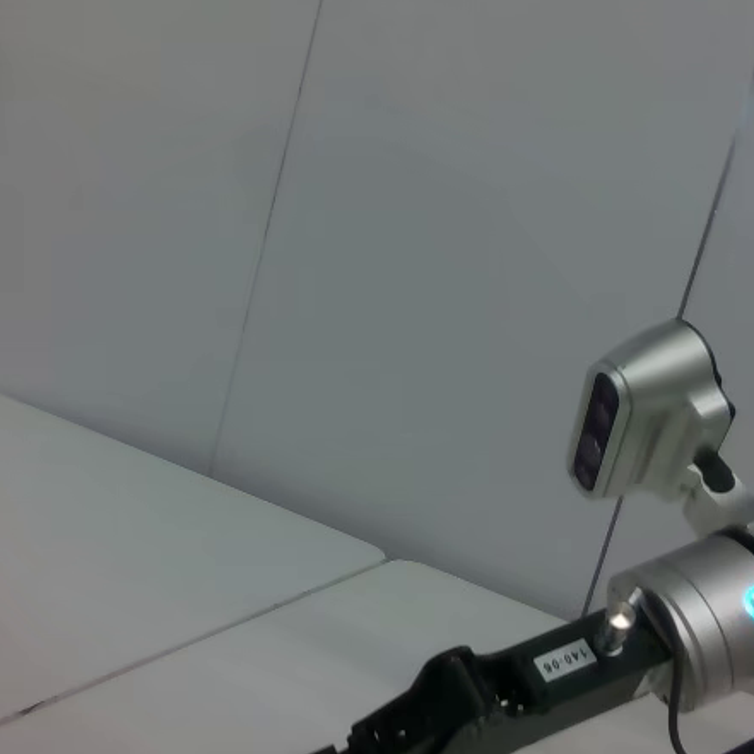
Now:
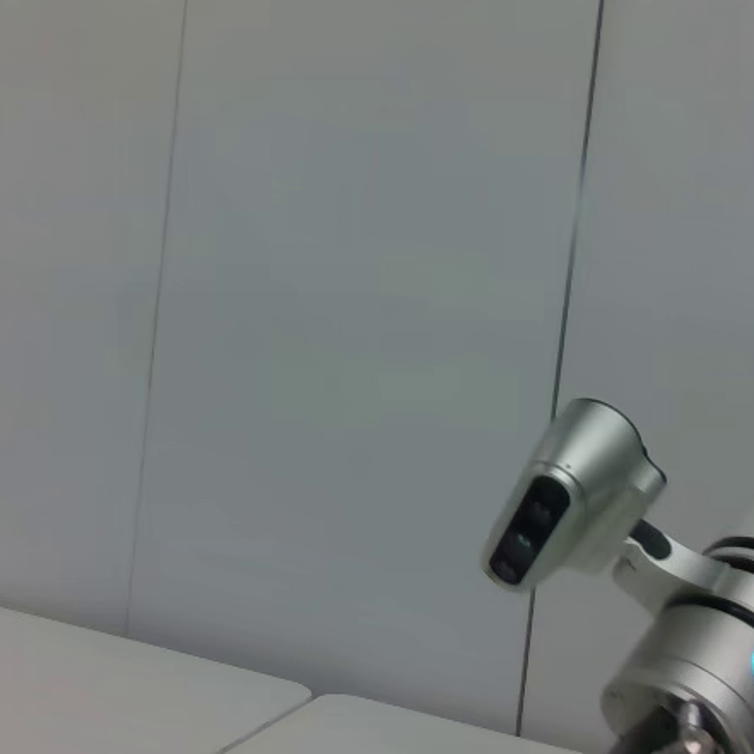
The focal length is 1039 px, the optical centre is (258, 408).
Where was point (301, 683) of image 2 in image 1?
[378, 546]
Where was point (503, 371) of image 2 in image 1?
[634, 273]
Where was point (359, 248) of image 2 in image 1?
[507, 124]
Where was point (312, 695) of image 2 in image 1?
[386, 558]
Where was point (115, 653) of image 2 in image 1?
[199, 490]
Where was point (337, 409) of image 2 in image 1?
[454, 287]
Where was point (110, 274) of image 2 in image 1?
[242, 115]
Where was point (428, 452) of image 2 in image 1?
[539, 343]
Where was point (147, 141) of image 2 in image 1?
out of view
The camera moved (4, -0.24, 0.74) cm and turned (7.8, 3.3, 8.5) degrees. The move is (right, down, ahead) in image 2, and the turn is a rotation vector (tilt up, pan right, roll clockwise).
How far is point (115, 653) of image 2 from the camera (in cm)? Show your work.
In image 1: (199, 490)
Lens distortion: small
Corrected for the turn = (199, 490) rotated by (-7.8, -3.3, -8.5) degrees = (161, 648)
Shift in x = 161 − 115 = 46 px
Pixels from centre = 161 − 258 = -97 px
Depth = (focal length × move right − pixels from centre × move ahead) ÷ shift = (1039 × 4 − (-97) × 0.74) ÷ 46 = (4156 − (-71.78)) ÷ 46 = 4227.78 ÷ 46 = 91.9 cm
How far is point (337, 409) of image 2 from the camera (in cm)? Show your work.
In image 1: (454, 287)
Lens distortion: small
Corrected for the turn = (454, 287) rotated by (-7.8, -3.3, -8.5) degrees = (382, 406)
Shift in x = 382 − 337 = 45 px
Pixels from centre = 382 − 258 = 124 px
Depth = (focal length × move right − pixels from centre × move ahead) ÷ shift = (1039 × 4 − 124 × 0.74) ÷ 45 = (4156 − 91.76) ÷ 45 = 4064.24 ÷ 45 = 90.3 cm
